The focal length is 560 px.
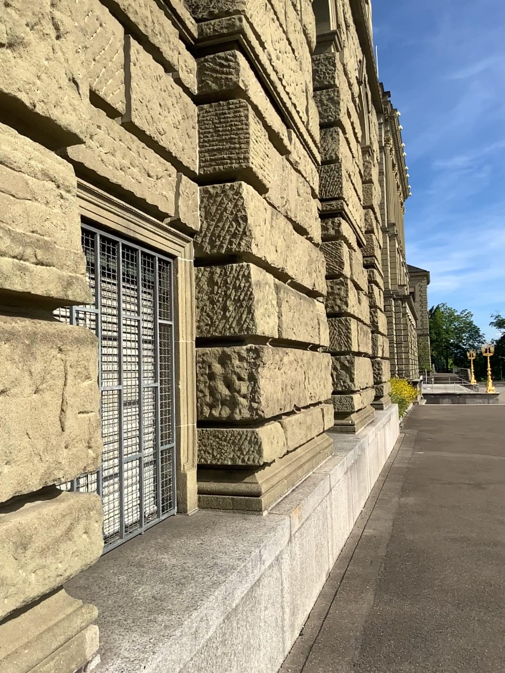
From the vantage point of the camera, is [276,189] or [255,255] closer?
[255,255]

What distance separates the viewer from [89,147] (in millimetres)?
2346

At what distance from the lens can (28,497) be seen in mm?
1525

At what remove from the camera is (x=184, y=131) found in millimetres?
3350

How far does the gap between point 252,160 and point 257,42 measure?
37.1 inches

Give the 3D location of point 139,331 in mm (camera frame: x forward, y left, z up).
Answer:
(3197, 638, -12)

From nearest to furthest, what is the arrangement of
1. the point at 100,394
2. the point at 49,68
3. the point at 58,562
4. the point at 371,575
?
the point at 58,562 → the point at 49,68 → the point at 100,394 → the point at 371,575

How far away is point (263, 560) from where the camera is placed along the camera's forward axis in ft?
8.71

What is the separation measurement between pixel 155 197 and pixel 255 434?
4.85 feet

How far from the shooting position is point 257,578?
2625mm

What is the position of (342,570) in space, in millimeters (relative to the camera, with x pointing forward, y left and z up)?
(4156, -670, -1786)

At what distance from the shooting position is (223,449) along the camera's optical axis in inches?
132

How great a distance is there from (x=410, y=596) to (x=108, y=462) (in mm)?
2262

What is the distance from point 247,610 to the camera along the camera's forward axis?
99.1 inches

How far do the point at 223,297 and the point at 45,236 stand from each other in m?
1.94

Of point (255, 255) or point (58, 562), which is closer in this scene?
point (58, 562)

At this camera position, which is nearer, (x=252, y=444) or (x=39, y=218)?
(x=39, y=218)

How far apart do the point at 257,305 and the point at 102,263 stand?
1.09m

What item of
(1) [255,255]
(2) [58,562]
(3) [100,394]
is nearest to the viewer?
(2) [58,562]

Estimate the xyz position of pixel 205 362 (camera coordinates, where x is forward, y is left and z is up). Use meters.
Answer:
(3.38, 0.28, -0.20)

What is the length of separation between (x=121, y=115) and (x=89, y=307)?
36.2 inches

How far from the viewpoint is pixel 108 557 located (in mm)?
2504

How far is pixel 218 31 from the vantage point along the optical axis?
138 inches
